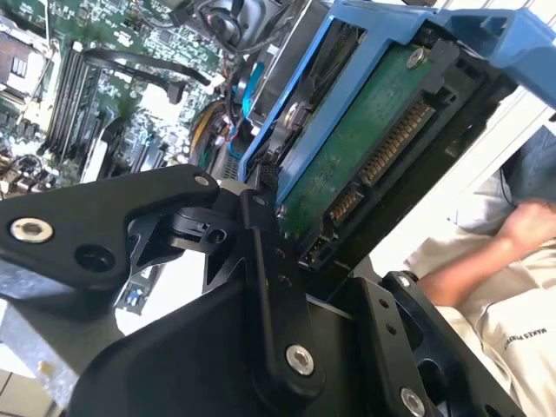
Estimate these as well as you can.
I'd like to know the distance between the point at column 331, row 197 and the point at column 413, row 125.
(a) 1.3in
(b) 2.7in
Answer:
a
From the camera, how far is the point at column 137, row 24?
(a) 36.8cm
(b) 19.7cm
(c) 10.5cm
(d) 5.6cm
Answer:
a
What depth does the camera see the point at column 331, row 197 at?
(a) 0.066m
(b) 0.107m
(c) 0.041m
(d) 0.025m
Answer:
b
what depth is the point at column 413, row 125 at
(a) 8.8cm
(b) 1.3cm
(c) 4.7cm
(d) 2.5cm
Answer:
a
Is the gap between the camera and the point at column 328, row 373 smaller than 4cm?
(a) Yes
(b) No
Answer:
b
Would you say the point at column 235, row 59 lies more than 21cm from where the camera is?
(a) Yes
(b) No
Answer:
a
